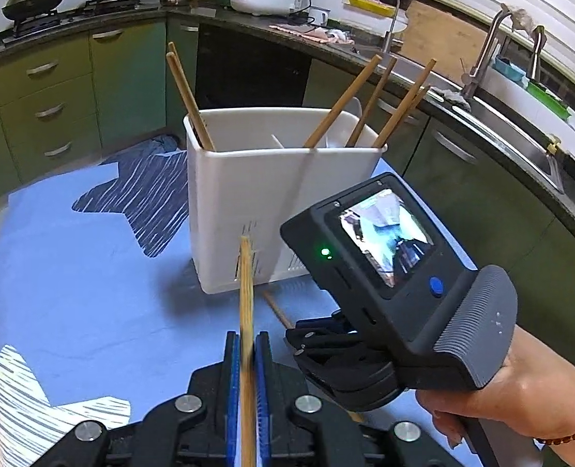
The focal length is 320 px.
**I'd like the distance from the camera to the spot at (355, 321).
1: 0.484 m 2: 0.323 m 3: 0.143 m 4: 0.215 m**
3

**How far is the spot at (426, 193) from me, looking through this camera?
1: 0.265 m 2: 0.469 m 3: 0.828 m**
3

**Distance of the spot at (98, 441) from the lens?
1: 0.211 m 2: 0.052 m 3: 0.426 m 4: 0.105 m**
2

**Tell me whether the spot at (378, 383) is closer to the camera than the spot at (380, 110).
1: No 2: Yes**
2

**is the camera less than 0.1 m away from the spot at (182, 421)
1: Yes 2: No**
1

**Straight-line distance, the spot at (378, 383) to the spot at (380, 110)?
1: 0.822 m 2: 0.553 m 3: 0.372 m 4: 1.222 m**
1

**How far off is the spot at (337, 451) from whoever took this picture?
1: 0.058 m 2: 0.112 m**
1

